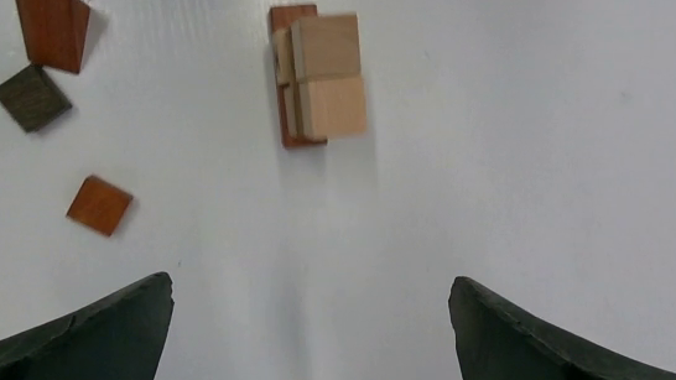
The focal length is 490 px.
**For a 10mm opening, is the reddish-brown block seen at x=100, y=203 narrow enough?
A) No
B) Yes**
A) No

**How far off is the tan block seen at x=326, y=48 from whoever took this picture?
A) 241mm
B) 496mm
C) 1021mm**
A) 241mm

**what depth is the reddish-brown block seen at x=100, y=203 at
A) 308mm
B) 1304mm
C) 633mm**
A) 308mm

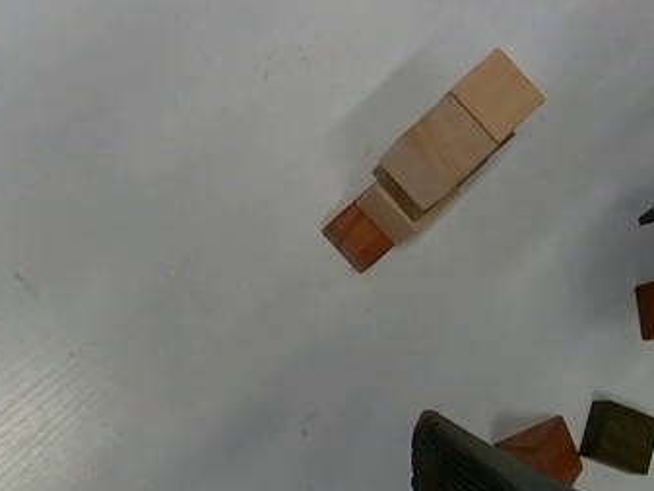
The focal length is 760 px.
**For a 70mm opening, is the smaller block seen at x=620, y=435 narrow enough?
A) Yes
B) No**
A) Yes

**How far off is the smaller block seen at x=620, y=435 from whoever took this picture?
A) 229mm
B) 375mm**
B) 375mm

